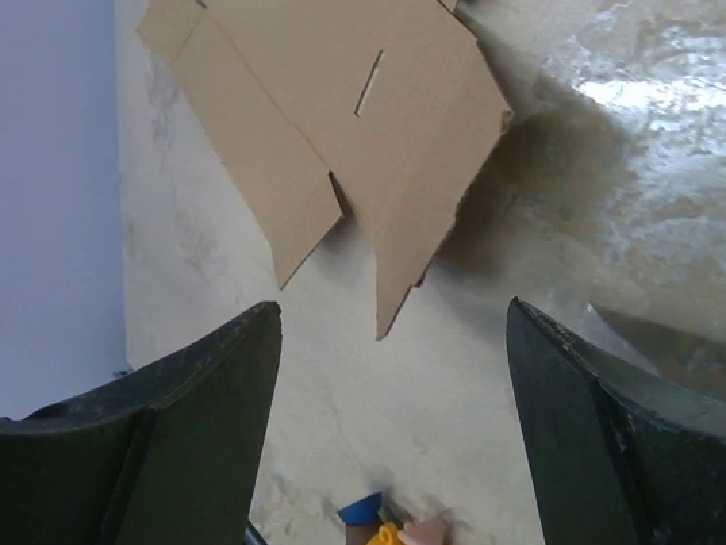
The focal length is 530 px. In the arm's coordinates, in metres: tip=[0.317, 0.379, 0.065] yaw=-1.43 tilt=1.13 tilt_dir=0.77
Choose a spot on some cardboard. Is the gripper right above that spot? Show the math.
Cardboard: pixel (326, 65)
Going straight down, the gripper lands at: (506, 296)
Gap right in the picture: about -0.101 m
Gap up in the picture: about 0.098 m
Picture right, in the arm's axes = (cos(yaw), sin(yaw)) = (cos(-1.43), sin(-1.43)) = (0.140, -0.990)
Picture up, in the arm's axes = (-sin(yaw), cos(yaw)) = (0.990, 0.140)
Move = gap right * picture right + gap up * picture up = -0.101 * (0.140, -0.990) + 0.098 * (0.990, 0.140) = (0.083, 0.114) m
Target = tip + move = (0.317, 0.379) + (0.083, 0.114) = (0.400, 0.493) m
Length of the move = sqrt(0.083^2 + 0.114^2) = 0.141 m
Lined up (within 0.02 m)? 0.141 >= 0.02, so no
